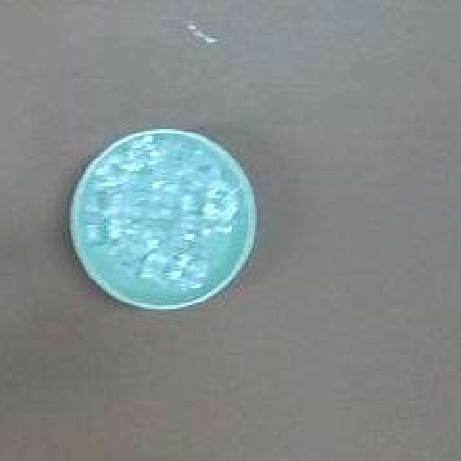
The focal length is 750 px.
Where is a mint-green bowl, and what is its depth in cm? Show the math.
Location: (162, 208)
Opposite edges: (122, 300), (204, 137)
Span in pixels = √((204 - 122)² + (300 - 137)²) = 182 px
Physical span ≈ 13.7 cm
Depth = focal length · physical span / span in pixels = 750 · 13.7 / 182 = 56.5 cm
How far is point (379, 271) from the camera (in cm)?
60.6
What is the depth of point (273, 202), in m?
0.60
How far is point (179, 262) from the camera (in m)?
0.57
